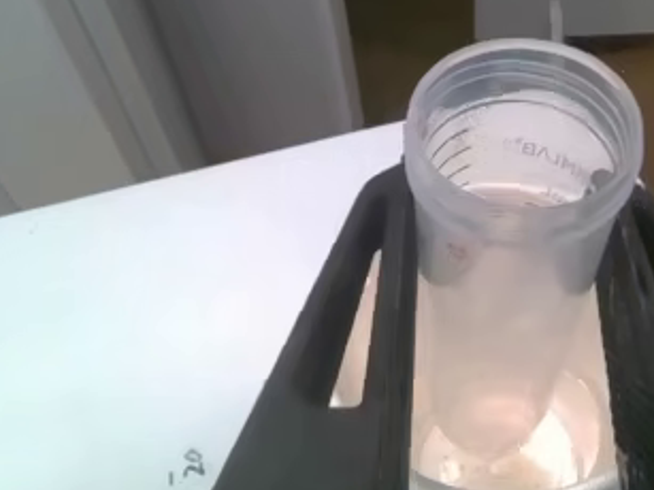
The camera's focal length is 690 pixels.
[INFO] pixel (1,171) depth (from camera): 114.2 cm
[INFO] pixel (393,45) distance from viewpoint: 142.9 cm
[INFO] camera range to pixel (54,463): 23.5 cm
